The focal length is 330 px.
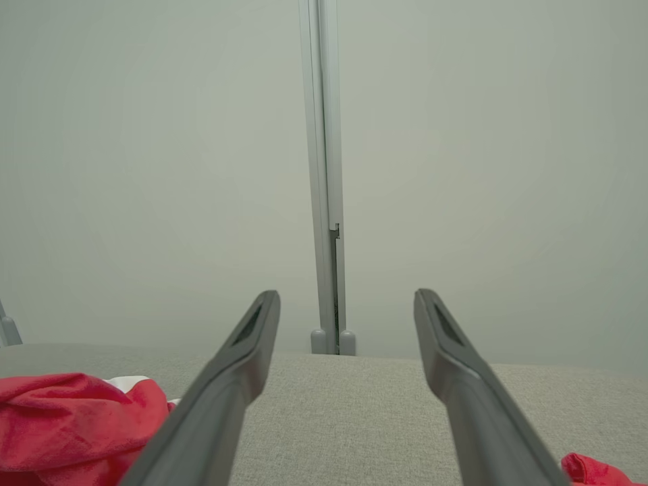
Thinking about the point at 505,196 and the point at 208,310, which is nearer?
the point at 505,196

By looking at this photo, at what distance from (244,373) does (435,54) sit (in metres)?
0.703

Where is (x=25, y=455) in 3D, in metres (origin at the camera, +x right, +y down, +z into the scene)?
(-0.183, 0.130, 0.192)

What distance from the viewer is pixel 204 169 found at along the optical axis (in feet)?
2.515

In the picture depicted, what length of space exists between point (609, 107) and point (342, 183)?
0.509 meters

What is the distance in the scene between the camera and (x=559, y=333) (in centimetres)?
67.1

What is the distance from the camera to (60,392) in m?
0.226

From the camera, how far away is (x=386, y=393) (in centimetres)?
36.2

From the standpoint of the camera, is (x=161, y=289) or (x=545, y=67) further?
(x=161, y=289)

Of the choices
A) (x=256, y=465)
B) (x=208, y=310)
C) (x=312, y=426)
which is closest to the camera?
(x=256, y=465)

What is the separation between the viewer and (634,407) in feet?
1.055

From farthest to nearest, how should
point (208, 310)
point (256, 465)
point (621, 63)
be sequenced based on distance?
point (208, 310)
point (621, 63)
point (256, 465)

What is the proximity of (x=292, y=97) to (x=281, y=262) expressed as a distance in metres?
0.349

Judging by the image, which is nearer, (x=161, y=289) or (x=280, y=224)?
(x=280, y=224)

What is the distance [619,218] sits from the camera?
0.606 m

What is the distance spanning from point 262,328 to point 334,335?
729 millimetres

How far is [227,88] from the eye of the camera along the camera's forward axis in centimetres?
72.1

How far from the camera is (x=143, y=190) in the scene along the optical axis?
806 millimetres

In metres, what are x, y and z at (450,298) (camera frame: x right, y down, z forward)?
(0.275, 0.120, 0.704)

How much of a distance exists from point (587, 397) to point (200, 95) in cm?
83.9

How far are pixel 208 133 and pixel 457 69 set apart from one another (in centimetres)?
52.0

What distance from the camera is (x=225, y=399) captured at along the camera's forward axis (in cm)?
7.0

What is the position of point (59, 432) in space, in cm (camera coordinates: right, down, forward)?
(-16.8, 12.0, 20.4)
